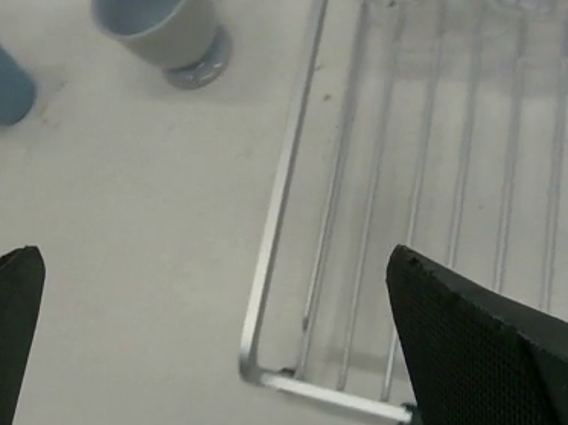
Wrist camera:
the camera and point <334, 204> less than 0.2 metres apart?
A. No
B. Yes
A. No

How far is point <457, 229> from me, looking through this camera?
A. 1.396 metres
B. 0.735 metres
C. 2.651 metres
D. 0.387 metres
D. 0.387 metres

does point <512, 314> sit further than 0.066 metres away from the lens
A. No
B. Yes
B. Yes

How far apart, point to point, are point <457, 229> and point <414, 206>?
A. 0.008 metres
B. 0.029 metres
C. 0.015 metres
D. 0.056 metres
B. 0.029 metres

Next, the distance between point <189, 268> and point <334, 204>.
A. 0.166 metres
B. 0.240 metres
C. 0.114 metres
C. 0.114 metres

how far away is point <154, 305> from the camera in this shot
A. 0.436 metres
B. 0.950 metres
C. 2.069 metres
A. 0.436 metres

